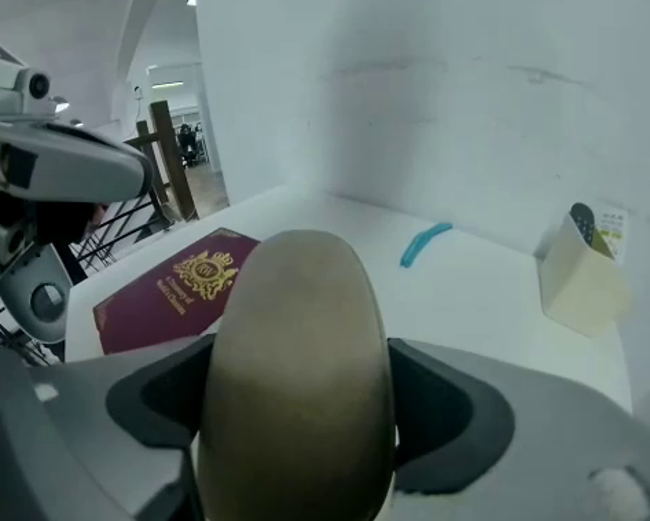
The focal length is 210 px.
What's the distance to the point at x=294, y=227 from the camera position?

about 14.8 inches

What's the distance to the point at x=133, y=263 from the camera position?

about 11.5 inches

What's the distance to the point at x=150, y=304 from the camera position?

about 6.8 inches

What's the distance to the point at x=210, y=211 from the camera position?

about 87.7 inches

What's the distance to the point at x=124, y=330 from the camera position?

about 5.7 inches

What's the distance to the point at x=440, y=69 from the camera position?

about 9.1 inches

